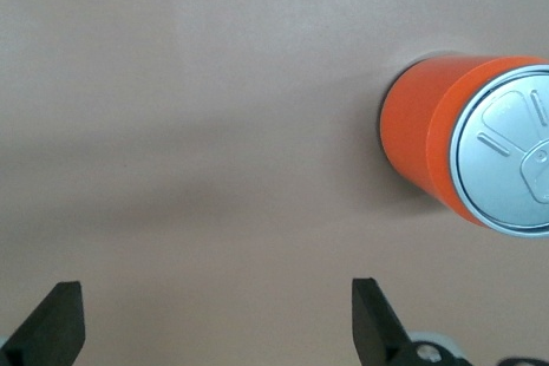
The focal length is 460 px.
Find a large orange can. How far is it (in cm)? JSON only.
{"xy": [509, 138], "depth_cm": 42.1}
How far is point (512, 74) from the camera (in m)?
0.411
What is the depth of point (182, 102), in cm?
61.9
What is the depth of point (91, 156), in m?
0.631
